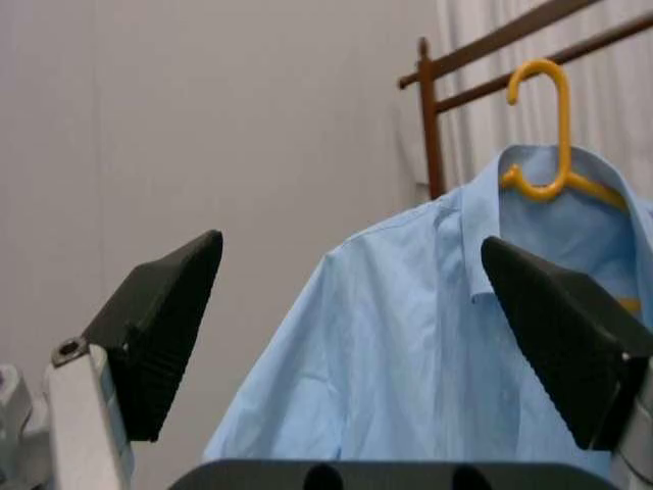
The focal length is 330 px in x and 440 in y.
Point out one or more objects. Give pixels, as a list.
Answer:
- shirt (408, 346)

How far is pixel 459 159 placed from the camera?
120.8 cm
